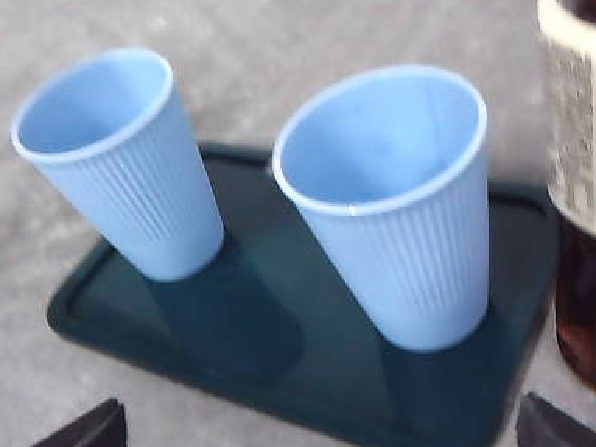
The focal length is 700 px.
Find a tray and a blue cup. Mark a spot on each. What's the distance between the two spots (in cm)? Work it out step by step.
Tray: at (265, 330), depth ≈ 35.4 cm
Blue cup: at (161, 218), depth ≈ 35.6 cm
Difference across the image ≈ 7.8 cm
Depth difference = 35.6 − 35.4 = 0.2 cm
Total distance = √(difference across the image² + depth difference²) = √(7.8² + 0.2²) = 7.8 cm
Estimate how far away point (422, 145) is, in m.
0.305
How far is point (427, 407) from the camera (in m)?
0.302
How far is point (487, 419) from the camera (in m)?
0.290
